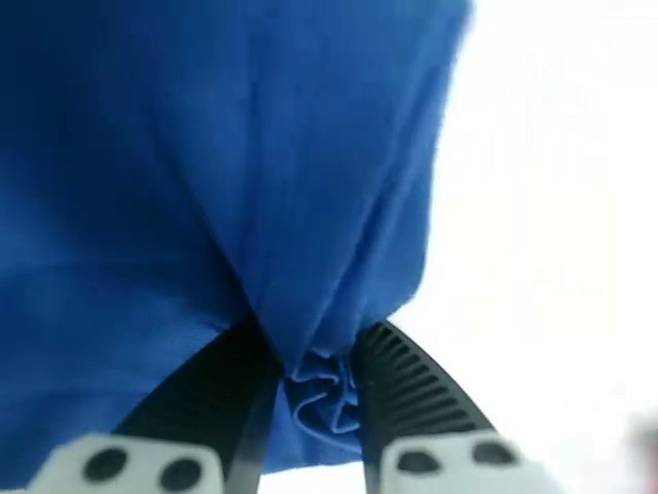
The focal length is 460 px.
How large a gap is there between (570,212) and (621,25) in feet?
0.13

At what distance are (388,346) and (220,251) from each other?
4.8 centimetres

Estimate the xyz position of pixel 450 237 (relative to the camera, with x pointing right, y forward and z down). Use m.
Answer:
(0.028, 0.113, -0.002)

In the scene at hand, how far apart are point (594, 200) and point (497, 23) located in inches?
1.77

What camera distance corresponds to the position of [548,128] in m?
0.10

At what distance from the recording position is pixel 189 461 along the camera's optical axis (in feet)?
0.23

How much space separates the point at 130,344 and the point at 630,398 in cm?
14.5

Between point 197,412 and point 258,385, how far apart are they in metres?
0.01

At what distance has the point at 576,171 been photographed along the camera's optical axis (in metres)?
0.10

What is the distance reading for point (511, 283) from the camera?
0.12 metres

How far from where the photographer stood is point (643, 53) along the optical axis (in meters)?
0.09

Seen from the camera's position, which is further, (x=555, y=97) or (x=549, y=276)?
(x=549, y=276)

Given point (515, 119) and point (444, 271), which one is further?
point (444, 271)

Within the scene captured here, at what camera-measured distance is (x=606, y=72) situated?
89mm

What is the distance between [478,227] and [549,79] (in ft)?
0.12

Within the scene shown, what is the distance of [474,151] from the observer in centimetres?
10.0

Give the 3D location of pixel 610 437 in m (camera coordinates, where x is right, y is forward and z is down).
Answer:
(0.086, 0.146, 0.060)

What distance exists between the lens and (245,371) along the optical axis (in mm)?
101

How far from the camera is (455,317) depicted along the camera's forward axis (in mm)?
127

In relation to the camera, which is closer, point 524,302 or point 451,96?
point 451,96

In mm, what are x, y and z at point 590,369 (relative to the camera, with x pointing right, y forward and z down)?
(72, 132, 35)
